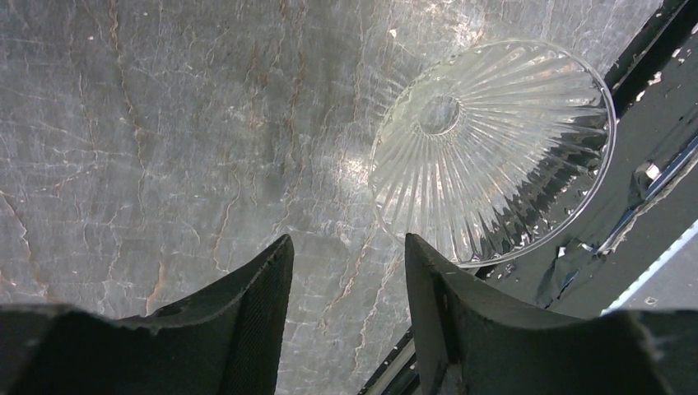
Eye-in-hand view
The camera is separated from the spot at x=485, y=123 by 214 mm.
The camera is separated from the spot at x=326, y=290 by 252 mm.
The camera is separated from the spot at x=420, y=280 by 116 mm.
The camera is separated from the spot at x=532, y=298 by 275 mm.
